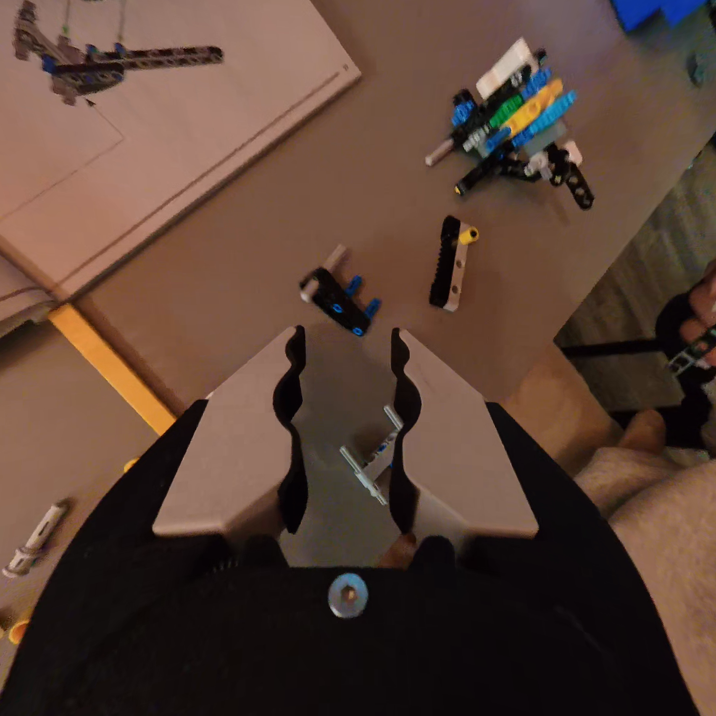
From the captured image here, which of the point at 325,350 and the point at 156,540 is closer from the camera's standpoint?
the point at 156,540

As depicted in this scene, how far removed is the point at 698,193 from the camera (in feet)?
5.970

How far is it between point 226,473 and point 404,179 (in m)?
0.189

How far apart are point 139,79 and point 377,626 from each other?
0.204m

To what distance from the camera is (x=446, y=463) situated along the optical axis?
75 mm

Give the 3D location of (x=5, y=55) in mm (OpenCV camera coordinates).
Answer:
(-129, -110, 125)

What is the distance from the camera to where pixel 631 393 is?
1.410m

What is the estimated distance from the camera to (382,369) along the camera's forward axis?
0.610ft

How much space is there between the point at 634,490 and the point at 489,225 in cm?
21.7

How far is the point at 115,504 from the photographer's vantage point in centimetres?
6.5

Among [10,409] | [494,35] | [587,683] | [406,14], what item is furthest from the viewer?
[494,35]

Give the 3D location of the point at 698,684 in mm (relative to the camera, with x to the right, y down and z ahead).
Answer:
(166, 160, 163)

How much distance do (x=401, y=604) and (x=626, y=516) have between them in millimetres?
256

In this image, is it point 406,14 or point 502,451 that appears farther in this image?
point 406,14

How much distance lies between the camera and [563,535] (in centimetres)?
6.2

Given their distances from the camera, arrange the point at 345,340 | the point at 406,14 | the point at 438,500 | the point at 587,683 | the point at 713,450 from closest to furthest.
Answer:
the point at 587,683
the point at 438,500
the point at 345,340
the point at 406,14
the point at 713,450

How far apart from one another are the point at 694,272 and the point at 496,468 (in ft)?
7.980

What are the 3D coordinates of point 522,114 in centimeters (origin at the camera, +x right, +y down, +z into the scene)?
(8.4, -12.3, 17.6)

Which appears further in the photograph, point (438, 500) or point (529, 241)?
point (529, 241)

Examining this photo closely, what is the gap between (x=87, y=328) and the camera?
0.126 metres

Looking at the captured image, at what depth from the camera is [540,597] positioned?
53 mm

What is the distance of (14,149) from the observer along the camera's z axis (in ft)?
0.406

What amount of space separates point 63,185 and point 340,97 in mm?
139
